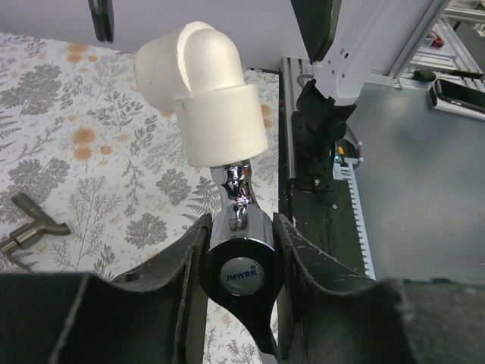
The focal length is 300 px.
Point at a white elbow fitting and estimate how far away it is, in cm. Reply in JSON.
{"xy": [187, 70], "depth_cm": 11.5}
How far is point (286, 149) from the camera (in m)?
0.59
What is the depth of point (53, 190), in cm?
47.2
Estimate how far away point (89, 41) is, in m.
0.73
